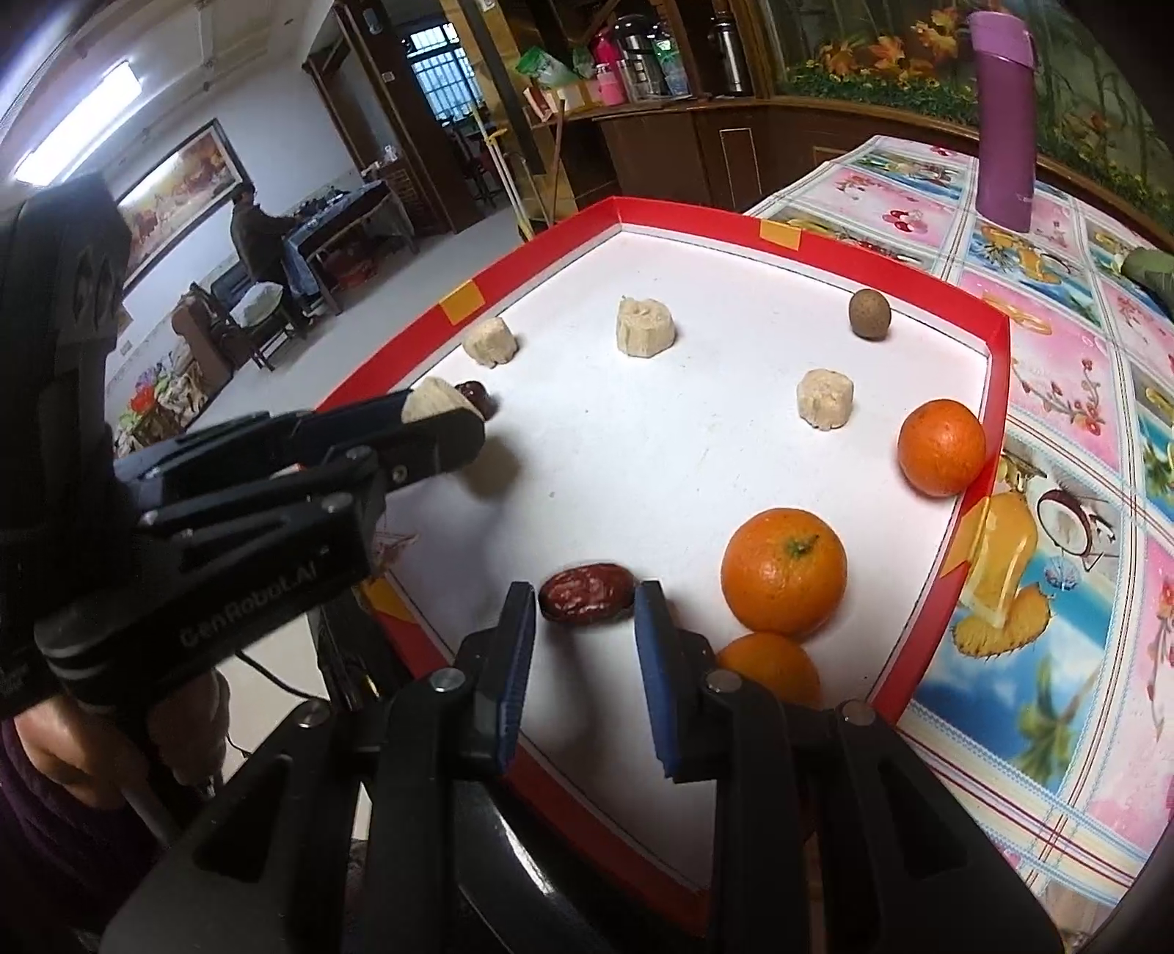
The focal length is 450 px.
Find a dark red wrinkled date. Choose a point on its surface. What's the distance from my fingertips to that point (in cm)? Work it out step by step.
Where the fingertips would meet: pixel (585, 608), depth ~ 12.9 cm
Dark red wrinkled date: pixel (596, 591), depth ~ 12.3 cm
Forward = object depth - fingertip depth = 12.3 - 12.9 = -0.6 cm
Right of the fingertips ~ 0.3 cm
Down from the fingertips ~ -0.7 cm
Straight-line distance = sqrt(forward**2 + right**2 + down**2) = sqrt((-0.6)**2 + 0.3**2 + (-0.7)**2) = 1.0 cm
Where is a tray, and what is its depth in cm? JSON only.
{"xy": [633, 461], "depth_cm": 16.4}
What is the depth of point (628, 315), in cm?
19.0
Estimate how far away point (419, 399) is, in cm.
15.4
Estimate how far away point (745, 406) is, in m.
0.166
